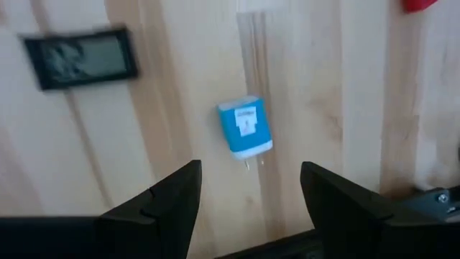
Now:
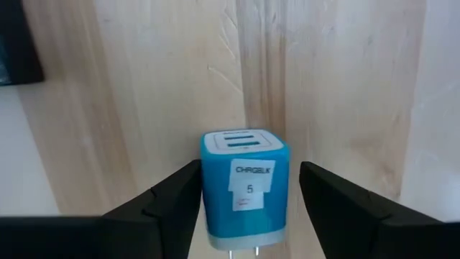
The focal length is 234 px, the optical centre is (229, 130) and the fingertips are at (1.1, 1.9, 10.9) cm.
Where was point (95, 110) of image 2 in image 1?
[167, 93]
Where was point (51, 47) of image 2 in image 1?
[144, 59]
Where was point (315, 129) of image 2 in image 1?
[287, 96]
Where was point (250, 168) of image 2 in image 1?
[244, 112]
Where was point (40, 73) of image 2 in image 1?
[140, 73]
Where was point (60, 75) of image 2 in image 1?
[148, 75]
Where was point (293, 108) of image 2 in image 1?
[273, 84]
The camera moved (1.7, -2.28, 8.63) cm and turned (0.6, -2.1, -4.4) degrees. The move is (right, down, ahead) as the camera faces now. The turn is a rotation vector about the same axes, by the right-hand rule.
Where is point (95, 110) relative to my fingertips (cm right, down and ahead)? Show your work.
Match in image 1: (167, 93)
Lens distortion: small
Corrected for the turn = (167, 93) rotated by (-0.6, 2.1, 4.4) degrees = (179, 92)
Disparity in x = 179 - 95 = 84 px
Pixels from centre = 179 - 229 = -50 px
Depth = (focal length * move right - pixels from centre * move ahead) / disparity = (234 * 1.7 - (-50) * 8.63) / 84 = (397.8 - (-431.5)) / 84 = 829.3 / 84 = 9.9 cm
Right of the camera = (x - centre x) * depth / focal length = (95 - 229) * 9.9 / 234 = -5.7 cm
Down from the camera = (y - centre y) * depth / focal length = (110 - 130) * 9.9 / 234 = -0.8 cm
From the fingertips = (right, down, depth) - fingertips = (-5.7, -0.8, 9.9) - (1.1, 1.9, 10.9) = (-6.8, -2.7, -1.0) cm
Between the fingers? no
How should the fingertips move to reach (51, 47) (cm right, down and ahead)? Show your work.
Match in image 1: (144, 59)
Lens distortion: small
Corrected for the turn = (144, 59) rotated by (-0.6, 2.1, 4.4) degrees = (159, 57)
Disparity in x = 159 - 51 = 108 px
Pixels from centre = 159 - 229 = -70 px
Depth = (focal length * move right - pixels from centre * move ahead) / disparity = (234 * 1.7 - (-70) * 8.63) / 108 = (397.8 - (-604.1)) / 108 = 1001.9 / 108 = 9.3 cm
Right of the camera = (x - centre x) * depth / focal length = (51 - 229) * 9.3 / 234 = -7.1 cm
Down from the camera = (y - centre y) * depth / focal length = (47 - 130) * 9.3 / 234 = -3.3 cm
From the fingertips = (right, down, depth) - fingertips = (-7.1, -3.3, 9.3) - (1.1, 1.9, 10.9) = (-8.2, -5.2, -1.6) cm
Between the fingers? no
